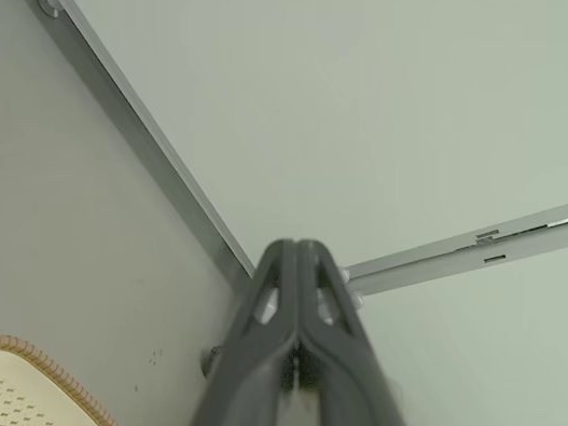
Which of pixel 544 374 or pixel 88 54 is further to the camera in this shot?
pixel 544 374

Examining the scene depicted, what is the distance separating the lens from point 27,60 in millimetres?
731

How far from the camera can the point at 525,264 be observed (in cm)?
88.6

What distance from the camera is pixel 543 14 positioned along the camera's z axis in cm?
65.7

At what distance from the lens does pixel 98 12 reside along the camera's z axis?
2.418 ft

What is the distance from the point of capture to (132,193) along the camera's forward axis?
0.848 metres

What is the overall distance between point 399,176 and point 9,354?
59.6cm

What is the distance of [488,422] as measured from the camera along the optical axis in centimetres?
114.3

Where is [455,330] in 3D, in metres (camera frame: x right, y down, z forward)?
(0.327, 0.224, 0.997)

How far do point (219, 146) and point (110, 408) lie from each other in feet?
1.355

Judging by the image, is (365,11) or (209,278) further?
(209,278)

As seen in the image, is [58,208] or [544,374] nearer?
[58,208]

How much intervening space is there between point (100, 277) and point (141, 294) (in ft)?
0.266

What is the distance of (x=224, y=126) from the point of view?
0.815 meters

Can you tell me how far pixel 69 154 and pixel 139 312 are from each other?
249mm

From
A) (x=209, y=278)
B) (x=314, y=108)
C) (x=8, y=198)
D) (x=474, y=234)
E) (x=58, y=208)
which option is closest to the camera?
(x=8, y=198)

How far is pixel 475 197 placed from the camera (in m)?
0.827

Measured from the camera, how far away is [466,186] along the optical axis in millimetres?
815

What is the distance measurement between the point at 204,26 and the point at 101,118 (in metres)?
0.235

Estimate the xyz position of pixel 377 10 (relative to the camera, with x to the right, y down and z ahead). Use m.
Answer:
(0.122, -0.260, 0.684)

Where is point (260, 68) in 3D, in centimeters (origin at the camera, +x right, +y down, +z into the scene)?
(-3.2, -20.4, 75.2)

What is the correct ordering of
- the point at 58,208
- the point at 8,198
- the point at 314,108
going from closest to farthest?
the point at 8,198
the point at 58,208
the point at 314,108

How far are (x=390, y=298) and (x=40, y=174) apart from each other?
625 millimetres
